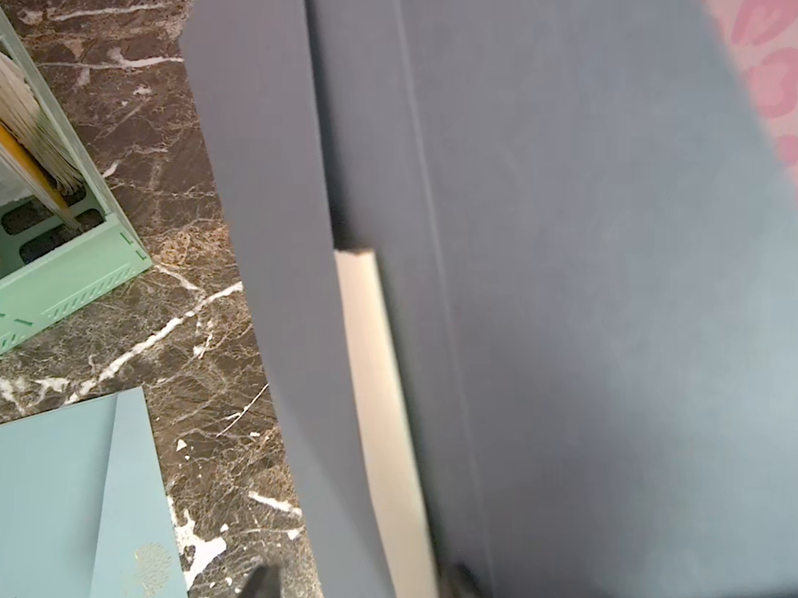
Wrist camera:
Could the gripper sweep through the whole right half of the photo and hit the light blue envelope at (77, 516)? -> No
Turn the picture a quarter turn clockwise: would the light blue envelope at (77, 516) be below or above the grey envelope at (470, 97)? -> Above
